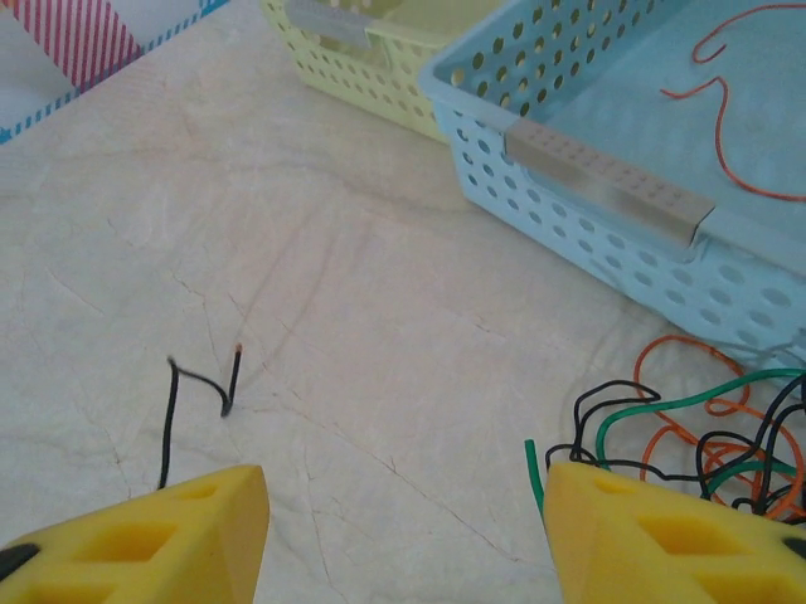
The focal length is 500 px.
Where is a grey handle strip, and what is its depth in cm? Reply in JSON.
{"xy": [631, 191], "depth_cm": 16.2}
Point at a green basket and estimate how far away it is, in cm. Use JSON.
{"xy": [362, 50], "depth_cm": 29.7}
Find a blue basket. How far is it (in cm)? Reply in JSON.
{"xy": [572, 147], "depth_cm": 17.9}
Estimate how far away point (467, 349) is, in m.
0.240
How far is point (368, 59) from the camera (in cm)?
30.3
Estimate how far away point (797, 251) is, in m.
0.136
